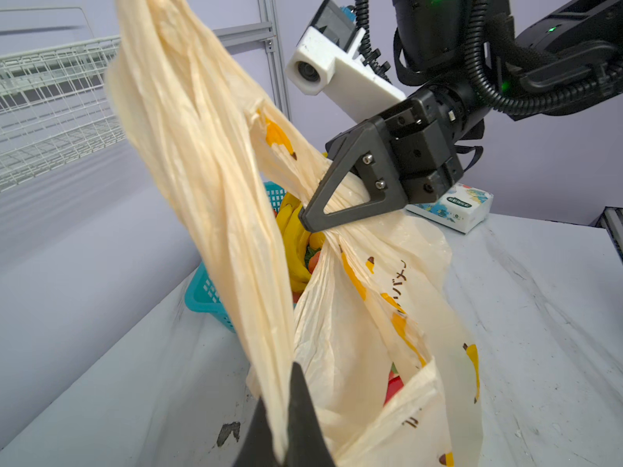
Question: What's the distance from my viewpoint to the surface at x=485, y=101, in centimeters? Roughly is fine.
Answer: 21 cm

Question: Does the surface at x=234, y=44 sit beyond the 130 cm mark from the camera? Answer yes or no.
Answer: No

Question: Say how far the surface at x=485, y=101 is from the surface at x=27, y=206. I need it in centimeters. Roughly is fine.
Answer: 53 cm

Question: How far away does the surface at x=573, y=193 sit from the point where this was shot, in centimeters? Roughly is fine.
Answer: 59 cm

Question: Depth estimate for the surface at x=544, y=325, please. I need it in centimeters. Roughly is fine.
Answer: 40 cm

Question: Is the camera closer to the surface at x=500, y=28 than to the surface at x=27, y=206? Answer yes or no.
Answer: Yes

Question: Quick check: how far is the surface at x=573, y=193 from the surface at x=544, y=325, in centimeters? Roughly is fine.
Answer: 34 cm

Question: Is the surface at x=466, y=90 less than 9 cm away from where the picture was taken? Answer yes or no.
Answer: No

